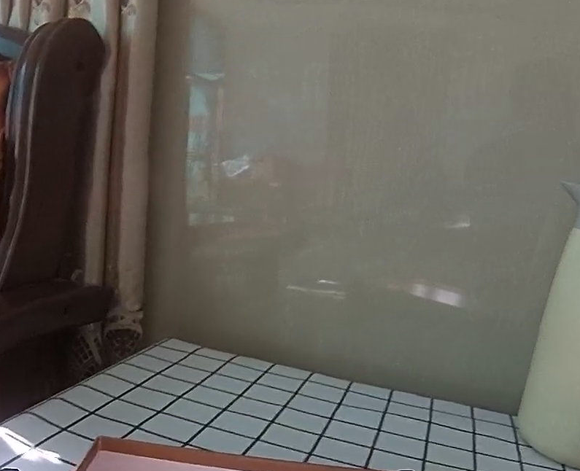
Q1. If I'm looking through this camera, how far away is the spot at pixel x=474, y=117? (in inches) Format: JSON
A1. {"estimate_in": 23.2}

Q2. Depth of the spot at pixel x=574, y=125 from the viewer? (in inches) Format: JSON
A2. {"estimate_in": 21.9}

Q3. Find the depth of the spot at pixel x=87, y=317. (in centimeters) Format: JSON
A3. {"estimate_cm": 59.4}

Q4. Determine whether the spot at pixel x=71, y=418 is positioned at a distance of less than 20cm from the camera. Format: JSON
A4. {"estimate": false}

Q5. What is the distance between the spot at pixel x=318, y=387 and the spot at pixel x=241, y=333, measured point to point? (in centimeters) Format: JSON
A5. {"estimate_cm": 15.0}

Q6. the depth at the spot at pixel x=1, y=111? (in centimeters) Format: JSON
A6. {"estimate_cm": 56.1}

